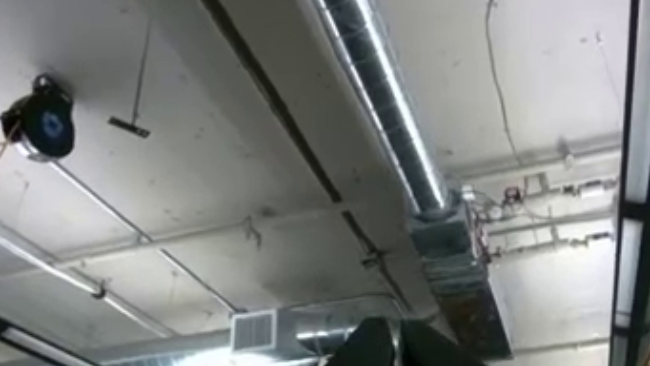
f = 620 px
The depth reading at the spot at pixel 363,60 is 1.92 m.
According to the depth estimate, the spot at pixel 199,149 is 2.51 m from the camera.
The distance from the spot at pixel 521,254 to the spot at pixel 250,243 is 1.33 m.
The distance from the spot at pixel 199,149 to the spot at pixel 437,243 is 1.13 m.
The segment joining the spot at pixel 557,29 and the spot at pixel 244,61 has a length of 1.05 m.
